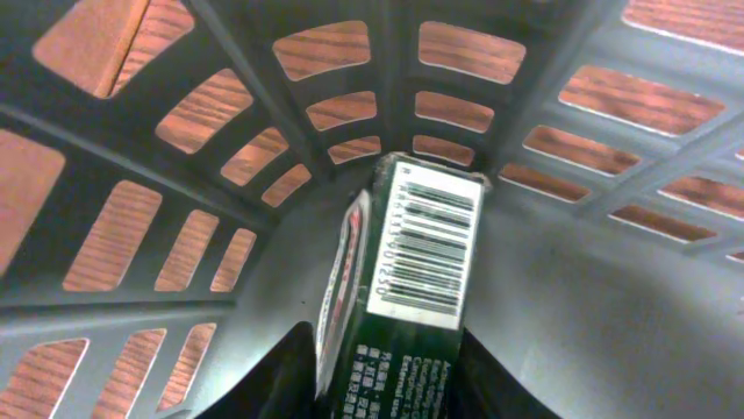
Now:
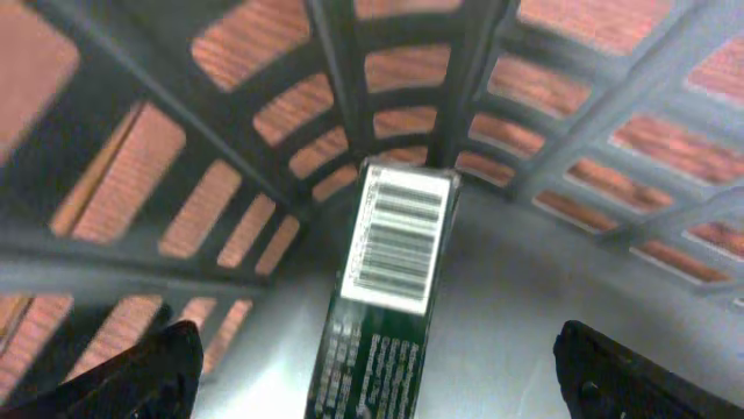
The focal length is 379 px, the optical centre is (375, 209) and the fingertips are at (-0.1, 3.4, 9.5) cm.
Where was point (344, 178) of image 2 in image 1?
[301, 178]
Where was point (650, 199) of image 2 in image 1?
[618, 160]
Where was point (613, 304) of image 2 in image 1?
[601, 276]
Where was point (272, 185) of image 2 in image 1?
[208, 199]
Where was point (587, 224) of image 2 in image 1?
[559, 194]
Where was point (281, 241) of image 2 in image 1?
[240, 255]
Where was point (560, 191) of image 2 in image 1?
[525, 164]
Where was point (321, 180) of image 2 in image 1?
[271, 184]
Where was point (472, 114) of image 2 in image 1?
[413, 93]
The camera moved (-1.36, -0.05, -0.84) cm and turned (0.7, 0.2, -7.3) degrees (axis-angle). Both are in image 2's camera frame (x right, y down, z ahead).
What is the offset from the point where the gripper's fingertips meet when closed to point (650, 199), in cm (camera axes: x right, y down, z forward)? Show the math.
Same point in image 1: (618, 160)
Lens distortion: small
Without the rotation = (618, 160) rotated by (-0.7, -0.2, 7.3) degrees = (620, 196)
Parallax in x = 620 − 650 = -30 px
Pixels from centre = 620 − 375 = 245 px
Depth = (focal length × move right − pixels from centre × move ahead) / parallax = (379 × (-1.36) − 245 × (-0.84)) / (-30) = (-515.44 − (-205.8)) / (-30) = -309.64 / (-30) = 10.3 cm
Right of the camera = (x − centre x) × depth / focal length = (650 − 375) × 10.3 / 379 = 7.5 cm
Down from the camera = (y − centre y) × depth / focal length = (199 − 209) × 10.3 / 379 = -0.3 cm
From the fingertips = (right, down, depth) − fingertips = (7.5, -0.3, 10.3) − (-0.1, 3.4, 9.5) = (7.6, -3.7, 0.8) cm
Is that point where the fingertips would close? no
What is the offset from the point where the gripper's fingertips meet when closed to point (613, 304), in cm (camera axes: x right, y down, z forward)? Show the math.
Same point in image 1: (601, 276)
Lens distortion: small
Without the rotation = (601, 276) rotated by (-0.7, -0.2, 7.3) degrees = (589, 309)
Parallax in x = 589 − 613 = -24 px
Pixels from centre = 589 − 375 = 214 px
Depth = (focal length × move right − pixels from centre × move ahead) / parallax = (379 × (-1.36) − 214 × (-0.84)) / (-24) = (-515.44 − (-179.76)) / (-24) = -335.68 / (-24) = 14.0 cm
Right of the camera = (x − centre x) × depth / focal length = (613 − 375) × 14.0 / 379 = 8.8 cm
Down from the camera = (y − centre y) × depth / focal length = (304 − 209) × 14.0 / 379 = 3.5 cm
From the fingertips = (right, down, depth) − fingertips = (8.8, 3.5, 14.0) − (-0.1, 3.4, 9.5) = (8.9, 0.1, 4.5) cm
Is that point where the fingertips would close? no
